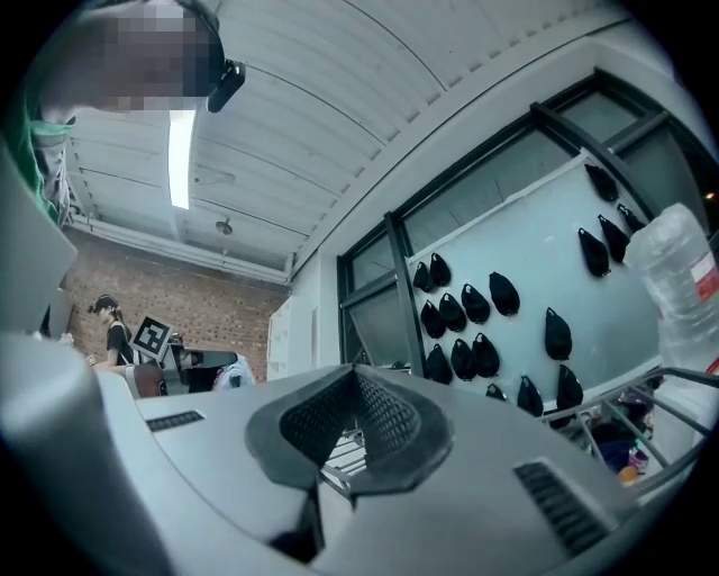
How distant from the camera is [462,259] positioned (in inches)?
42.23

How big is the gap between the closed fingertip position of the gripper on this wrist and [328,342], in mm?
1749

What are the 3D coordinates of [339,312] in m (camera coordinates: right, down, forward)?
(-0.198, 0.359, 1.956)

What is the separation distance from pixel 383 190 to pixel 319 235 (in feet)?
3.476

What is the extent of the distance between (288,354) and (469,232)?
180.7cm

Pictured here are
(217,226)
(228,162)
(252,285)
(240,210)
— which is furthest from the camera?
(252,285)

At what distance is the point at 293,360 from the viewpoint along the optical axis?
143.7 centimetres

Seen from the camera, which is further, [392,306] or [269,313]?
[269,313]

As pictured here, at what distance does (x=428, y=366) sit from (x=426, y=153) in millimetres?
1593

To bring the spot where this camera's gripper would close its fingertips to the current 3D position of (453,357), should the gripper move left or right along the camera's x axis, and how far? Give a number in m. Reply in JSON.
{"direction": "right", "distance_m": 0.612}

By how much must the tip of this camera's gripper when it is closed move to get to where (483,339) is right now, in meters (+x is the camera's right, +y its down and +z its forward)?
(0.747, 0.283, 0.717)

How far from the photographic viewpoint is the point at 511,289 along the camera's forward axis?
0.726 meters

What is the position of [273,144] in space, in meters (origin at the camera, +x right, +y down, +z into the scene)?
(-0.745, -1.228, 1.180)

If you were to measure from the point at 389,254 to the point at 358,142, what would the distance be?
114.2 cm

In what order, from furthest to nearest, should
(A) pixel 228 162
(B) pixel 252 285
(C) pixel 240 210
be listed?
(B) pixel 252 285 → (C) pixel 240 210 → (A) pixel 228 162

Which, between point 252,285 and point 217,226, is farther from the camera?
point 252,285

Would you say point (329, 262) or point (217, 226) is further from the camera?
point (329, 262)

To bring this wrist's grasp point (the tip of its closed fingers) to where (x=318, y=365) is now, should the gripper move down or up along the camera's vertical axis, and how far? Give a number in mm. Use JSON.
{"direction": "down", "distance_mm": 773}

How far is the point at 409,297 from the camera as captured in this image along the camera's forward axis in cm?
124.4

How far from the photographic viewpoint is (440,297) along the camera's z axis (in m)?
1.149

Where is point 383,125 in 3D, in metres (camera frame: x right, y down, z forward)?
(0.231, -1.337, 1.135)

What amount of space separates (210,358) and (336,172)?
1800mm

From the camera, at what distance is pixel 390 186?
140.0cm

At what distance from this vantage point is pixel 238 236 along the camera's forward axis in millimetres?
2154

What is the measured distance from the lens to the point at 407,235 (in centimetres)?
162.5

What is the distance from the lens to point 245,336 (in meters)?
2.131

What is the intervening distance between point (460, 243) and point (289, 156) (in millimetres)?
1662
